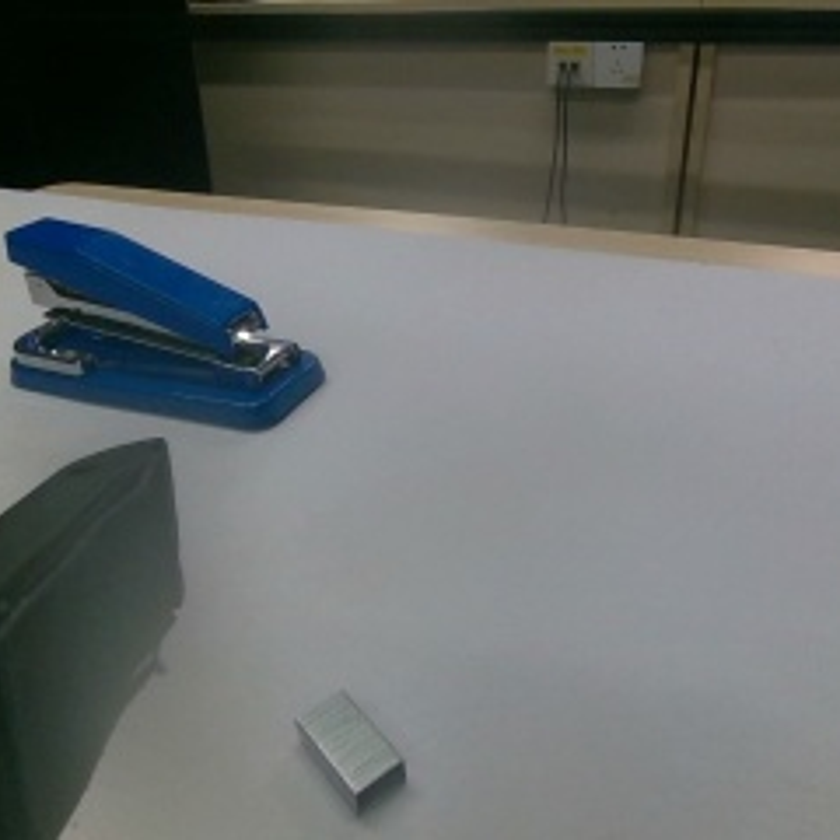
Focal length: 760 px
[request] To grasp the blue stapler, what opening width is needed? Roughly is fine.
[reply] Roughly 2 in
